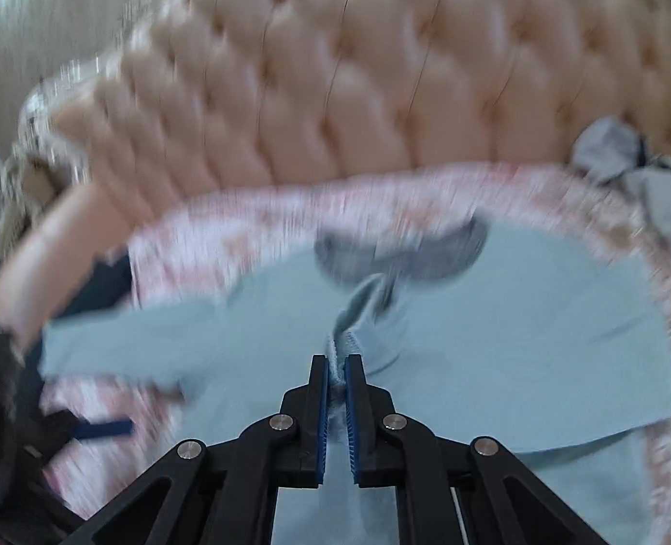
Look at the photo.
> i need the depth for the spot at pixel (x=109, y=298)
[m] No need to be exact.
0.36 meters from the camera.
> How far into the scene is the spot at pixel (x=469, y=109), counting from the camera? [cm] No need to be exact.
It's roughly 36 centimeters from the lens.
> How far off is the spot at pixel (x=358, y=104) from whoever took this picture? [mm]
Roughly 397 millimeters from the viewpoint.
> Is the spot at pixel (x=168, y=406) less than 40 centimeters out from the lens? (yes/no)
Yes.
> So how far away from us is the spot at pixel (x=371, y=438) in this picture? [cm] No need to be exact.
The camera is 7 centimeters from the spot at pixel (x=371, y=438).
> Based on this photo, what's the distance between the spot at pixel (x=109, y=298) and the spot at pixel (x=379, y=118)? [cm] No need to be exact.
They're about 50 centimeters apart.
